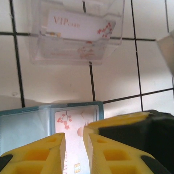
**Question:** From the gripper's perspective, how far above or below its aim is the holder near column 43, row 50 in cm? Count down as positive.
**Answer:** -3.4

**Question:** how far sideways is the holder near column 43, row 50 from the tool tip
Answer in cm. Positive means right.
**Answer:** -4.1

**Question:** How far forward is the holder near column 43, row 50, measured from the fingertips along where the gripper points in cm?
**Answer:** 11.2

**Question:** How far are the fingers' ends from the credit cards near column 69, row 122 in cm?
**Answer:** 9.9

